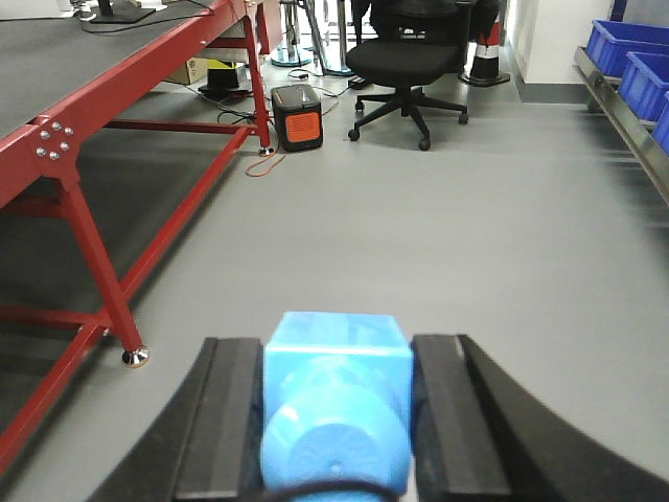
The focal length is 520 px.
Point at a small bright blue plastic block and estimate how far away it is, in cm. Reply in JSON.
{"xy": [338, 368], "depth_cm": 9.6}
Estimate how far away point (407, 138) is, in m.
2.691
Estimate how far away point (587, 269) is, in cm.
181.5
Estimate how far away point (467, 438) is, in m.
0.084
